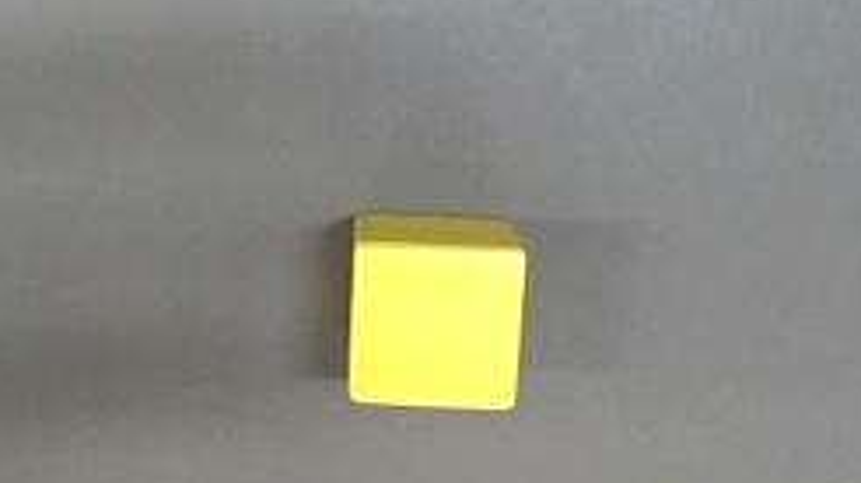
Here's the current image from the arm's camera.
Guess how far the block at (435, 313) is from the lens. I'd estimate 39.9 centimeters.
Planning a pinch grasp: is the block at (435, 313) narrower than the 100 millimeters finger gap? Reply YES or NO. YES.
